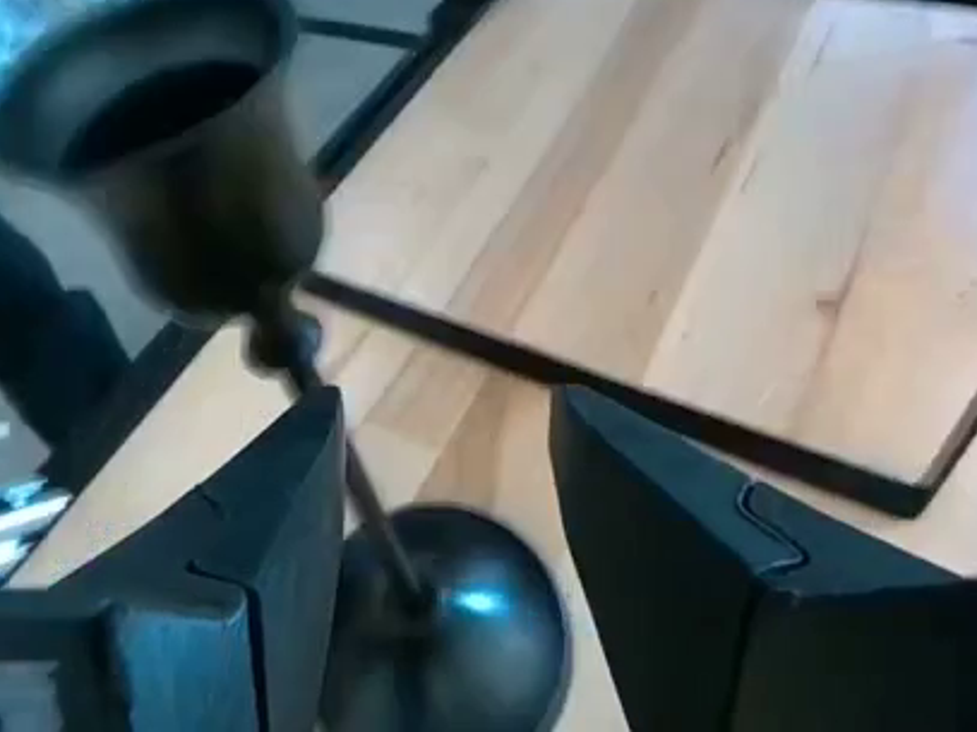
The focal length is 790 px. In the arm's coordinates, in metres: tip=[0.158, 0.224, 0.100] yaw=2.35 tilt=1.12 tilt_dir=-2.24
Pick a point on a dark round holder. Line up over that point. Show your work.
Dark round holder: pixel (135, 116)
Where the gripper would land: (543, 657)
Offset right in the image ≈ -0.026 m
Offset up in the image ≈ 0.011 m
Image right, in the arm's axes = (cos(yaw), sin(yaw)) = (cos(2.35), sin(2.35)) = (-0.703, 0.711)
Image up, in the arm's axes = (-sin(yaw), cos(yaw)) = (-0.711, -0.703)
Move = offset right × image right + offset up × image up = -0.026 × (-0.703, 0.711) + 0.011 × (-0.711, -0.703) = (0.010, -0.026) m
Target = tip + move = (0.158, 0.224) + (0.010, -0.026) = (0.168, 0.198) m
Length of the move = √(0.010² + (-0.026)²) = 0.028 m
Already lined up (within 0.02 m)? 0.028 ≥ 0.02, so no
